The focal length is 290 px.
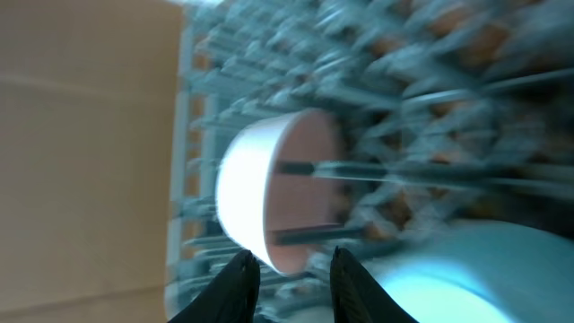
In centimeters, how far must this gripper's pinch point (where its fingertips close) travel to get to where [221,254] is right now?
38.9

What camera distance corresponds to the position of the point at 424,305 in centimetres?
10.9

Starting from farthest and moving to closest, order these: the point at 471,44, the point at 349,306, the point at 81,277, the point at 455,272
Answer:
the point at 81,277, the point at 471,44, the point at 455,272, the point at 349,306

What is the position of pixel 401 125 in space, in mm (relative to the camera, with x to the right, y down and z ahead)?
(83, -27, 217)

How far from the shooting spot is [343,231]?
0.250 meters

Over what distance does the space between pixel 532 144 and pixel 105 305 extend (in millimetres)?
688

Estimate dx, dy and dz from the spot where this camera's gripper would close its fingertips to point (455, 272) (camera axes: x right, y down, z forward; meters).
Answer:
(0.061, 0.006, 0.009)

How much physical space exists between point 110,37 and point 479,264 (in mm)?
653

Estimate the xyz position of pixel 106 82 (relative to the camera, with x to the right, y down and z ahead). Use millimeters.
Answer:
(-342, -149, 539)

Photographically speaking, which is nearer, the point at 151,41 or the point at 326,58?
the point at 326,58

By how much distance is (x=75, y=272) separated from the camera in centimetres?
52.5

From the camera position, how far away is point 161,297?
0.608 metres

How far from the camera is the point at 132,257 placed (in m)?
0.574

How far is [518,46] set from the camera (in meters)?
0.156

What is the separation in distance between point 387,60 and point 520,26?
8.7 cm

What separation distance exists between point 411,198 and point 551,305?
0.123 metres

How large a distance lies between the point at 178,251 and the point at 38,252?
10.80 inches

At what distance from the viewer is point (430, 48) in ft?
0.650

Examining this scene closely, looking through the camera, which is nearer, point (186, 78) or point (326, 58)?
point (326, 58)

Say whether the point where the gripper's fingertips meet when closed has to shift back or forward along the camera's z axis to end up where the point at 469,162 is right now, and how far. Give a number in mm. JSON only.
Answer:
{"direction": "forward", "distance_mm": 80}

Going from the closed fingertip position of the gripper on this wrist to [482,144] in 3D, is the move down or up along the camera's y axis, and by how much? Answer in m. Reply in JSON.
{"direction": "up", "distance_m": 0.044}

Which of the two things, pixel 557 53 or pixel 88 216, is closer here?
pixel 557 53

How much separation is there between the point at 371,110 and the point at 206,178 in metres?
0.294

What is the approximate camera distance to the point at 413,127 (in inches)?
8.17

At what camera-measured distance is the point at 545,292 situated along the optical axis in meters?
0.090

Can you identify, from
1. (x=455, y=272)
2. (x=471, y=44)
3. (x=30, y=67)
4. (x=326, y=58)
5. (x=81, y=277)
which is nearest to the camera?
(x=455, y=272)

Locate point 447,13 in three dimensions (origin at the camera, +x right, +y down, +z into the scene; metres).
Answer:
(0.105, -0.098, 0.191)
